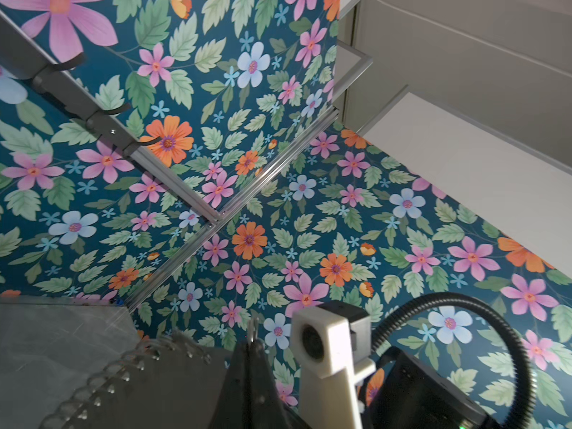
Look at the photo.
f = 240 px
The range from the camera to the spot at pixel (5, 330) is 36.8 centimetres.
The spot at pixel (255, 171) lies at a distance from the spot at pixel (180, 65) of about 41.8 centimetres.
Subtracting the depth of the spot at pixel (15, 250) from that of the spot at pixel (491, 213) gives 34.0 centimetres.
